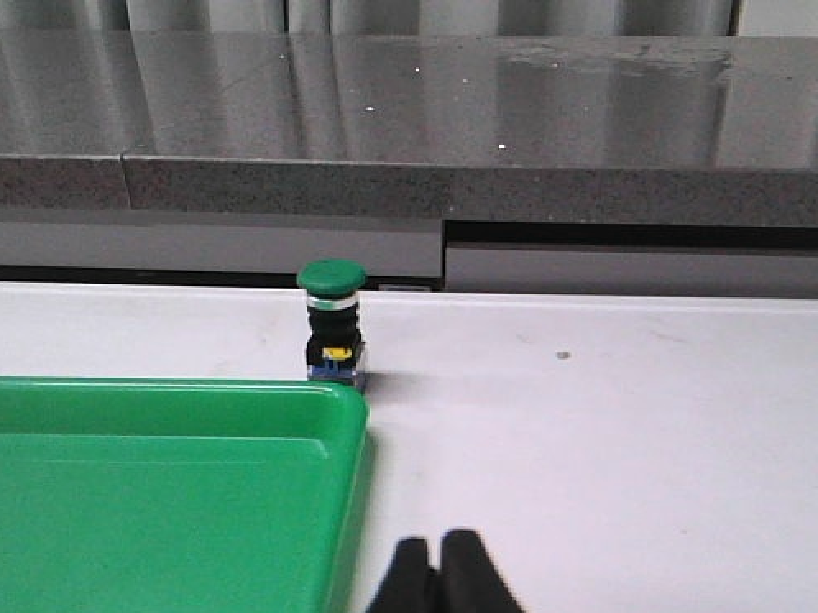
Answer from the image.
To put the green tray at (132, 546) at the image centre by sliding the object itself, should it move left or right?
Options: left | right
right
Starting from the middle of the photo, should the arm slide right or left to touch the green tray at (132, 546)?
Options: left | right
left
